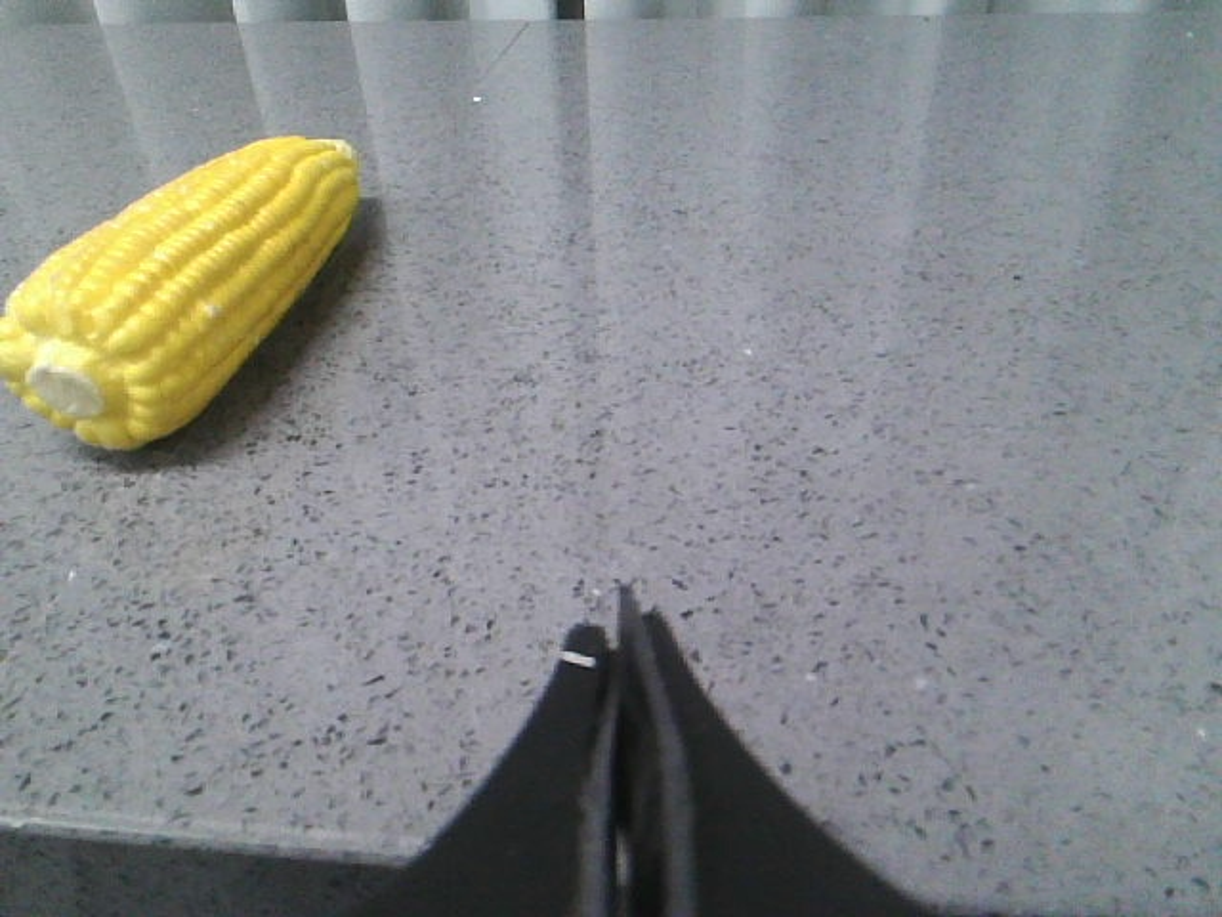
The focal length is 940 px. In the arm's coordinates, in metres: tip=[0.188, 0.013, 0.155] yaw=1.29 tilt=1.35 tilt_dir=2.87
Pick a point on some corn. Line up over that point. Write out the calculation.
Corn: at (138, 319)
Where the gripper would land: (647, 907)
Error right in the picture ≈ -0.112 m
Error up in the picture ≈ 0.121 m
Picture right, in the arm's axes = (cos(yaw), sin(yaw)) = (cos(1.29), sin(1.29)) = (0.277, 0.961)
Picture up, in the arm's axes = (-sin(yaw), cos(yaw)) = (-0.961, 0.277)
Move = error right · picture right + error up · picture up = -0.112 · (0.277, 0.961) + 0.121 · (-0.961, 0.277) = (-0.147, -0.074) m
Target = tip + move = (0.188, 0.013) + (-0.147, -0.074) = (0.041, -0.061) m
Length of the move = √((-0.147)² + (-0.074)²) = 0.165 m
Lined up already (within 0.02 m)? 0.165 ≥ 0.02, so no
